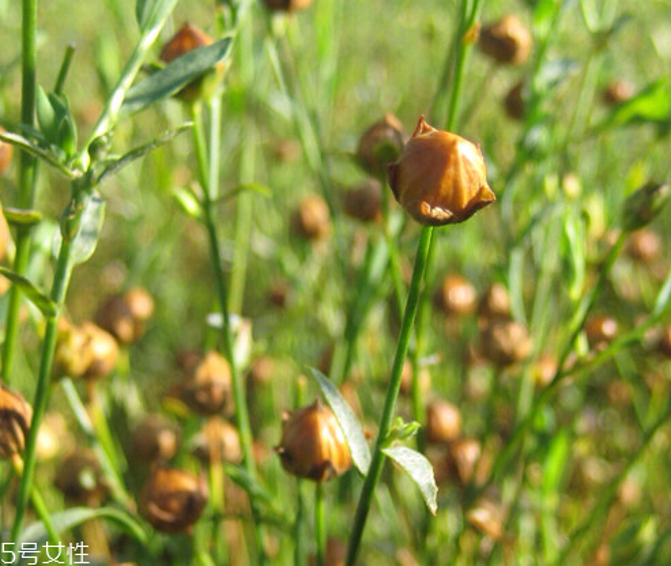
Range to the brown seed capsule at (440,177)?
4.0 inches.
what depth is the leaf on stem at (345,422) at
4.3 inches.
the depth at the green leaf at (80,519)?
4.9 inches.
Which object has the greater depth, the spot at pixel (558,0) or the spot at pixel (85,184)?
The spot at pixel (558,0).
